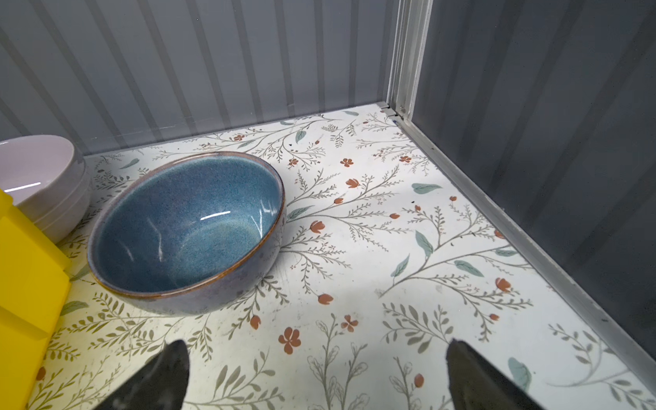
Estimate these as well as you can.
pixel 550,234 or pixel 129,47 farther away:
Pixel 129,47.
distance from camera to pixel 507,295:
21 centimeters.
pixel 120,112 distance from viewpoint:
39 centimeters.
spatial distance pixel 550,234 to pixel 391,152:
19 centimeters.
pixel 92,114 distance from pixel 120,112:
4 centimeters.
